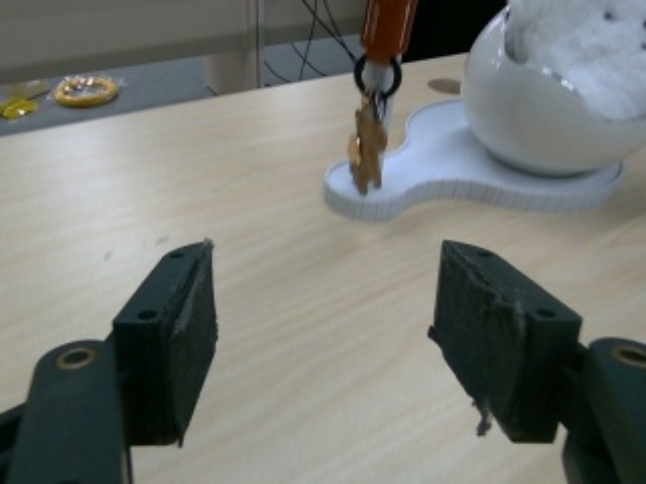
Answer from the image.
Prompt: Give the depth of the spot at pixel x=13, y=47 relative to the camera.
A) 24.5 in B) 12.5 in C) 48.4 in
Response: C

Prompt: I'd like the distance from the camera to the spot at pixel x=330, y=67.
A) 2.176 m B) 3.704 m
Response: A

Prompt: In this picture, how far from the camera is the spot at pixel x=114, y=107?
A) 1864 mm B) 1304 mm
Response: A

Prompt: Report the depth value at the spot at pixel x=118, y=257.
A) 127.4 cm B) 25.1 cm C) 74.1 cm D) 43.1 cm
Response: B

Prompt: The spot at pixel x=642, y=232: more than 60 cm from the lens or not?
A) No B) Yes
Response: A

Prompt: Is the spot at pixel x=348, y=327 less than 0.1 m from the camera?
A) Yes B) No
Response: B

